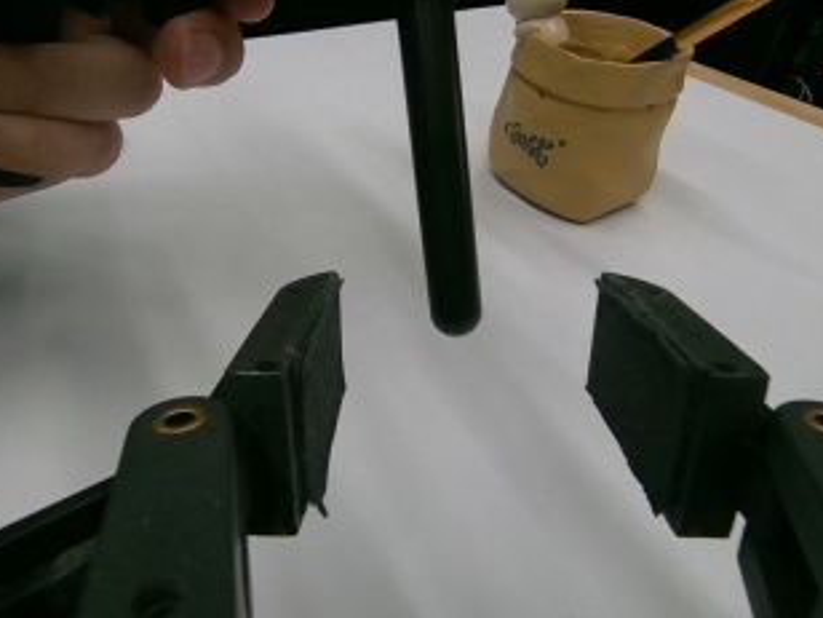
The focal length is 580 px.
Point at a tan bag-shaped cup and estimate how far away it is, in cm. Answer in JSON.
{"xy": [583, 113], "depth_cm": 24.8}
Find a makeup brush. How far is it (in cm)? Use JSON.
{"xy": [704, 28], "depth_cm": 21.8}
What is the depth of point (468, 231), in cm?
12.1
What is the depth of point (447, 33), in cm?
10.9
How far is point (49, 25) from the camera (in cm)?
14.8
